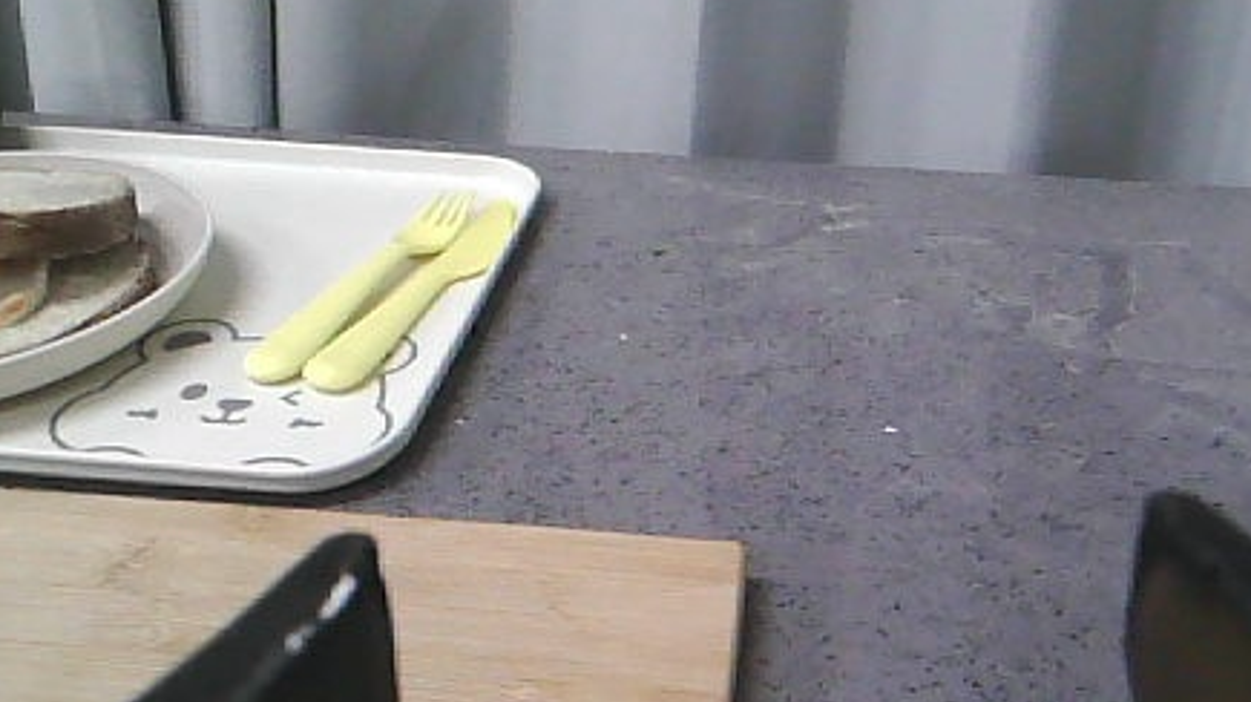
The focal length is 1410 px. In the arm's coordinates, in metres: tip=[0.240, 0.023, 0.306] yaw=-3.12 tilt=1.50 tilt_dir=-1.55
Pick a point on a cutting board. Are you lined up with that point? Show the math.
Cutting board: pixel (565, 660)
Where the gripper would land if lowered vertically: below the image
Gap right in the image ~ -0.052 m
Gap up in the image ~ 0.200 m
Image right, in the arm's axes = (cos(yaw), sin(yaw)) = (cos(-3.12), sin(-3.12)) = (-1.000, -0.022)
Image up, in the arm's axes = (-sin(yaw), cos(yaw)) = (0.022, -1.000)
Move = gap right * image right + gap up * image up = -0.052 * (-1.000, -0.022) + 0.200 * (0.022, -1.000) = (0.056, -0.199) m
Target = tip + move = (0.240, 0.023) + (0.056, -0.199) = (0.296, -0.176) m
Length of the move = sqrt(0.056**2 + (-0.199)**2) = 0.207 m
Lined up (within 0.02 m)? 0.207 >= 0.02, so no
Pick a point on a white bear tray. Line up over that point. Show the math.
White bear tray: pixel (168, 409)
Where the gripper would land if lowered vertically: below the image
Gap right in the image ~ -0.209 m
Gap up in the image ~ 0.339 m
Image right, in the arm's axes = (cos(yaw), sin(yaw)) = (cos(-3.12), sin(-3.12)) = (-1.000, -0.022)
Image up, in the arm's axes = (-sin(yaw), cos(yaw)) = (0.022, -1.000)
Move = gap right * image right + gap up * image up = -0.209 * (-1.000, -0.022) + 0.339 * (0.022, -1.000) = (0.216, -0.334) m
Target = tip + move = (0.240, 0.023) + (0.216, -0.334) = (0.456, -0.311) m
Length of the move = sqrt(0.216**2 + (-0.334)**2) = 0.398 m
Already lined up (within 0.02 m)? 0.398 >= 0.02, so no
